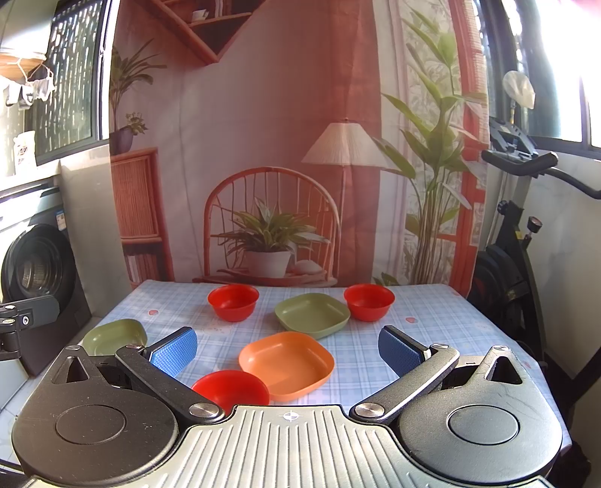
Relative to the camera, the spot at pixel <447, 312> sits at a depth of sixty-two centimetres.
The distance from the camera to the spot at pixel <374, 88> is sixty-five centimetres.
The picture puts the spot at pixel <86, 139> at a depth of one hundred seventeen centimetres.
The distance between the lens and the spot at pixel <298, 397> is forty centimetres.
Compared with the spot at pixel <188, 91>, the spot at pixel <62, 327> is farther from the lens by forty-seven centimetres.
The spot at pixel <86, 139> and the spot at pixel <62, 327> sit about one hundred six centimetres from each other.
